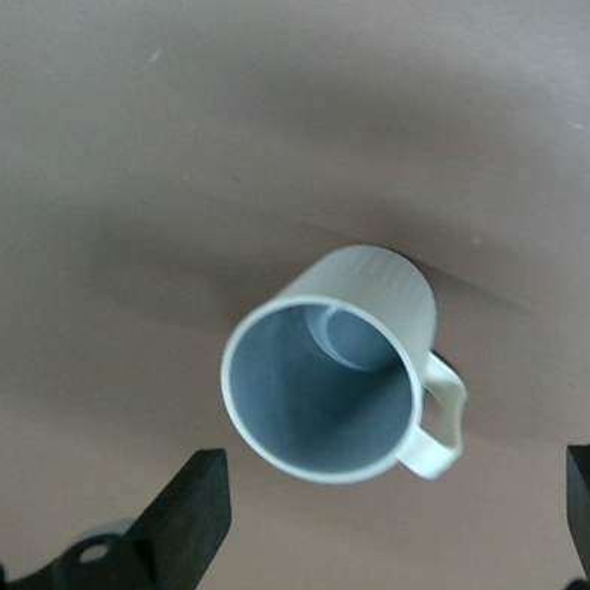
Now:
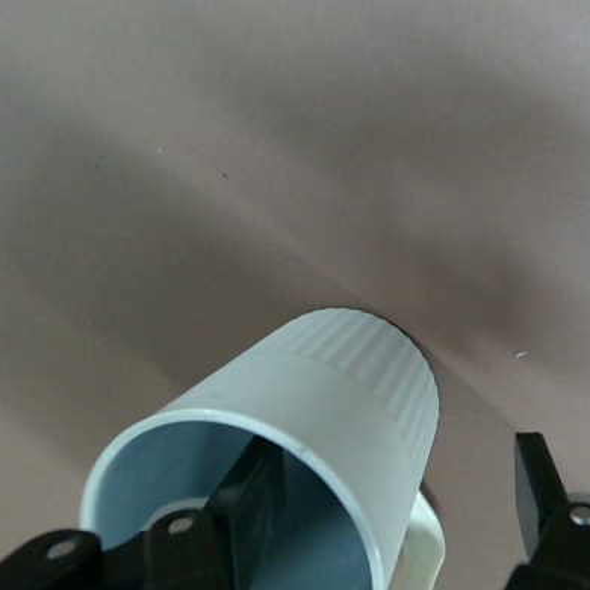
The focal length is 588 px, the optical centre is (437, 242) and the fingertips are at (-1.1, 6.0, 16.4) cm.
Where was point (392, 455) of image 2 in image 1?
[406, 316]
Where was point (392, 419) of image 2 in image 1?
[398, 293]
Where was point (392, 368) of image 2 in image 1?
[389, 268]
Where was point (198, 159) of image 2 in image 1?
[215, 175]
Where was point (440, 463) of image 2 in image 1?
[446, 336]
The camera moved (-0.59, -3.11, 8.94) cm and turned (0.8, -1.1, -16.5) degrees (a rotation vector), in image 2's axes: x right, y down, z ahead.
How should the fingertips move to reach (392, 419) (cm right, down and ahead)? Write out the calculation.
Same point in image 1: (398, 293)
Lens distortion: small
With the camera's turn undone = (398, 293) rotated by (-0.8, 1.1, 16.5) degrees = (395, 290)
Disparity in y = 290 − 419 = -129 px
Pixels from centre = 290 − 242 = 48 px
Depth = (focal length × move down − pixels from centre × move ahead) / disparity = (588 × (-3.11) − 48 × 8.94) / (-129) = (-1828.68 − 429.12) / (-129) = -2257.8 / (-129) = 17.5 cm
Right of the camera = (x − centre x) × depth / focal length = (392 − 437) × 17.5 / 588 = -1.3 cm
Down from the camera = (y − centre y) × depth / focal length = (419 − 242) × 17.5 / 588 = 5.3 cm
From the fingertips = (right, down, depth) − fingertips = (-1.3, 5.3, 17.5) − (-1.1, 6.0, 16.4) = (-0.2, -0.7, 1.1) cm
Is that point where the fingertips would close? maybe
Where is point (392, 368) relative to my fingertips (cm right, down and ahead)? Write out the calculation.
Same point in image 1: (389, 268)
Lens distortion: small
With the camera's turn undone = (389, 268) rotated by (-0.8, 1.1, 16.5) degrees = (394, 263)
Disparity in y = 263 − 368 = -105 px
Pixels from centre = 263 − 242 = 21 px
Depth = (focal length × move down − pixels from centre × move ahead) / disparity = (588 × (-3.11) − 21 × 8.94) / (-105) = (-1828.68 − 187.74) / (-105) = -2016.42 / (-105) = 19.2 cm
Right of the camera = (x − centre x) × depth / focal length = (392 − 437) × 19.2 / 588 = -1.5 cm
Down from the camera = (y − centre y) × depth / focal length = (368 − 242) × 19.2 / 588 = 4.1 cm
From the fingertips = (right, down, depth) − fingertips = (-1.5, 4.1, 19.2) − (-1.1, 6.0, 16.4) = (-0.4, -1.9, 2.8) cm
Is that point where the fingertips would close? no
